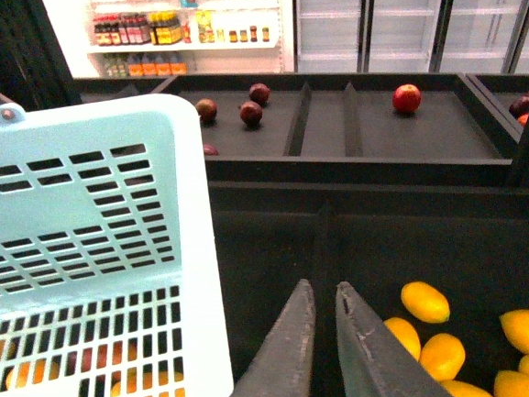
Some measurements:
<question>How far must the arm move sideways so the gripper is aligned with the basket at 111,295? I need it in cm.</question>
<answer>Roughly 19.7 cm to the left for the basket at 111,295.</answer>
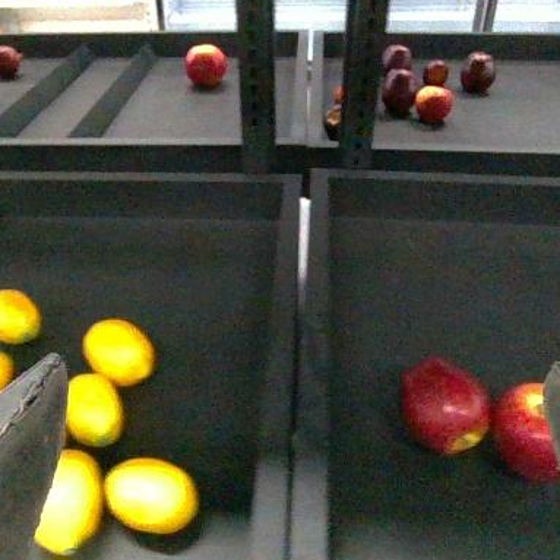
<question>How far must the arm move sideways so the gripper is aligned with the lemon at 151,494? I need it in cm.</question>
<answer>Roughly 9.8 cm to the left for the lemon at 151,494.</answer>
